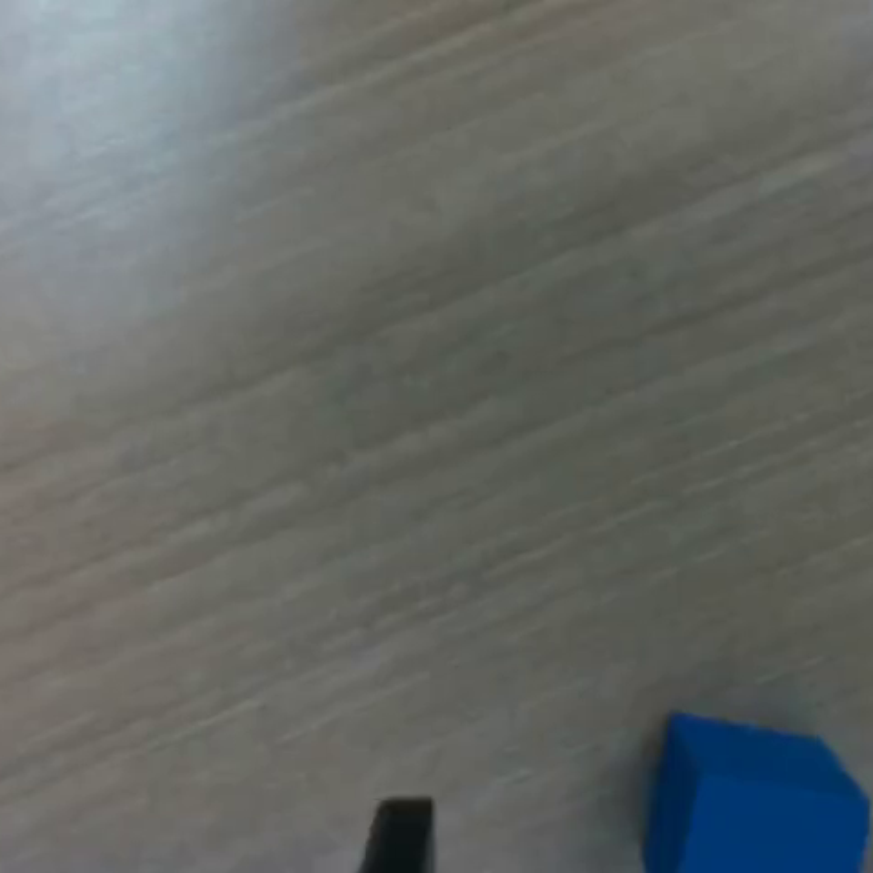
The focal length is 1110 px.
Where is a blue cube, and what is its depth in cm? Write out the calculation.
Position in the image: (750, 799)
Endpoints: (655, 792), (862, 792)
Size in the image = 862 - 655 = 207 px
True size: about 3.2 cm
Depth = focal length * true size / size in the image = 1110 * 3.2 / 207 = 17.2 cm
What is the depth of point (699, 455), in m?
0.178
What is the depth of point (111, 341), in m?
0.175
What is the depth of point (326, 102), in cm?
17.1
